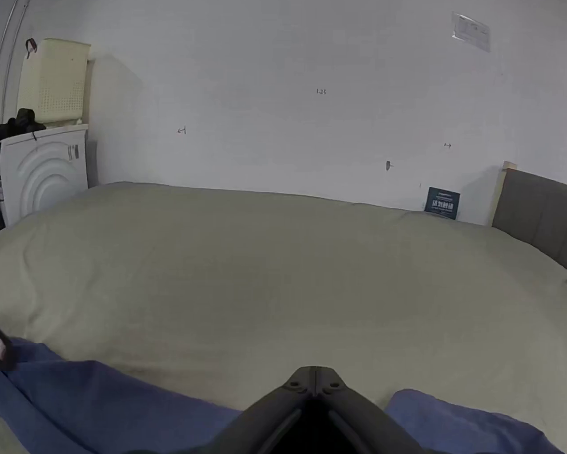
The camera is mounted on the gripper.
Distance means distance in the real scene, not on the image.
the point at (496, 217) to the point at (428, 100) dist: 640 millimetres
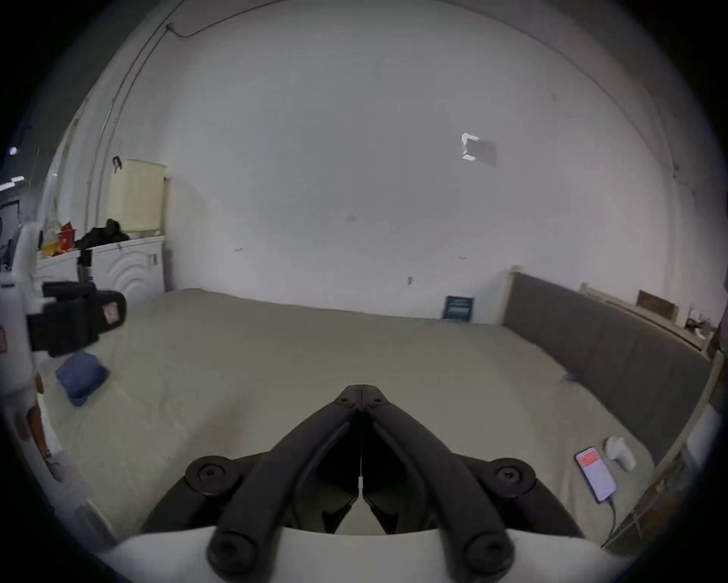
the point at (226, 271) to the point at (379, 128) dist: 1193 millimetres
